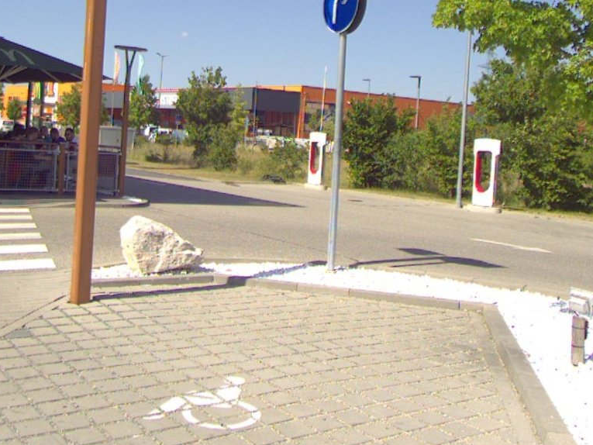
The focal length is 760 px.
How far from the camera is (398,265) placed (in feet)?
27.0

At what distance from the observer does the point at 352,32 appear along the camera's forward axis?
797 cm

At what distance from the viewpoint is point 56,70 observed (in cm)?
1640

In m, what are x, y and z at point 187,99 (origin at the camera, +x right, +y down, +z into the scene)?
(-6.51, -7.01, 44.61)

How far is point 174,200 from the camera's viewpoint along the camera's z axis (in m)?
15.1

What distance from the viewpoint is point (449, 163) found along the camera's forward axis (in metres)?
25.0

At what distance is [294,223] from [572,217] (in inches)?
352

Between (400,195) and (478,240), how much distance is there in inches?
405

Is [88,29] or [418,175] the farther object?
[418,175]

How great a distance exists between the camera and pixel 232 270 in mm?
7667

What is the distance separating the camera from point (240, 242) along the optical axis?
9.84 meters

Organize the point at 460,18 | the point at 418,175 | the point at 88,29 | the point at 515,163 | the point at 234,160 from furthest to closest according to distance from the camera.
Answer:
the point at 234,160 → the point at 418,175 → the point at 515,163 → the point at 88,29 → the point at 460,18

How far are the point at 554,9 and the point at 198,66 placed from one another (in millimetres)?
41913

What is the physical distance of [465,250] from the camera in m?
10.5

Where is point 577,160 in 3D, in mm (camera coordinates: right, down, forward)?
(7521, -1683, 21683)

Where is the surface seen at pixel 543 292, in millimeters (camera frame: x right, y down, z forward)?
(2242, 602, 7454)

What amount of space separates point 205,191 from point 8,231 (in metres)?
9.24

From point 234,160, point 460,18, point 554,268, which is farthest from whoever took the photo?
point 234,160

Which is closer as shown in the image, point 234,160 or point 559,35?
point 559,35

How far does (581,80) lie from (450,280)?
2.81 m

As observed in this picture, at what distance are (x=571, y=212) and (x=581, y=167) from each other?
10.0 feet

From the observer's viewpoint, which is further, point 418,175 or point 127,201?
point 418,175

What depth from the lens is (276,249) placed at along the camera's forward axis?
9.32 metres
